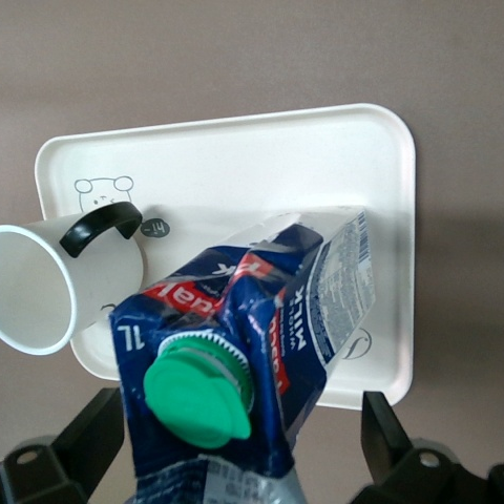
Relative to where the jaws point in the wrist view, the milk seen at [240, 348] is 4 cm up.
Along the gripper's pointing direction, the tray seen at [251, 158] lies ahead of the fingertips by 15 cm.
In the end effector frame, the vertical misalignment between the approach axis and the tray seen at [251, 158] is 11 cm up.
